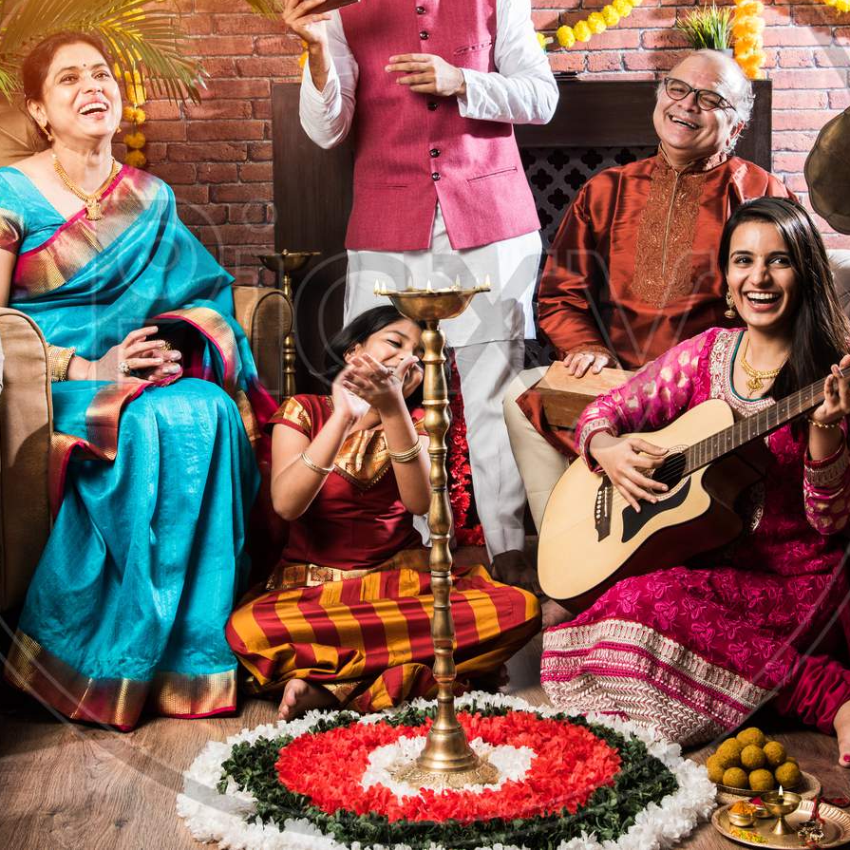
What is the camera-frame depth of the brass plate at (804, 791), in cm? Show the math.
Opposite edges: (717, 789), (822, 785)
True size across the view ≈ 16.2 cm
Size in pixels = sqrt((822 - 717)^2 + (789 - 785)^2) = 105 px
Focal length ≈ 1240 px
Distance = focal length * true size / size in pixels = 1240 * 16.2 / 105 = 191.3 cm
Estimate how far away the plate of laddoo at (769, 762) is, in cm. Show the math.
Opposite edges: (706, 774), (816, 778)
True size across the view ≈ 16.9 cm
Size in pixels = sqrt((816 - 706)^2 + (778 - 774)^2) = 110 px
Distance = focal length * true size / size in pixels = 1240 * 16.9 / 110 = 190.5 cm
